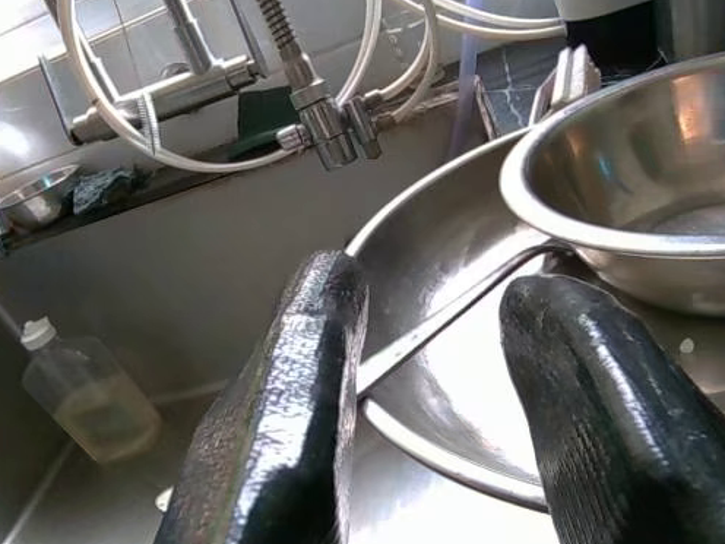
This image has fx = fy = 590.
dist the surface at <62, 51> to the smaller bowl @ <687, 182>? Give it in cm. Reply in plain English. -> It comes to 55.2 cm.
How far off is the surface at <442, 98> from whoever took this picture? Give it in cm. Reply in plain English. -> That's 45.6 cm.
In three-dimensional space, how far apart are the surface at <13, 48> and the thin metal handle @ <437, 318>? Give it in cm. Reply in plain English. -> I get 59.5 cm.
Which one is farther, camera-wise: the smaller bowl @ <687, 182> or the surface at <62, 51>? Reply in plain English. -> The surface at <62, 51> is more distant.
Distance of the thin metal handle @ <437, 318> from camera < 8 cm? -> no
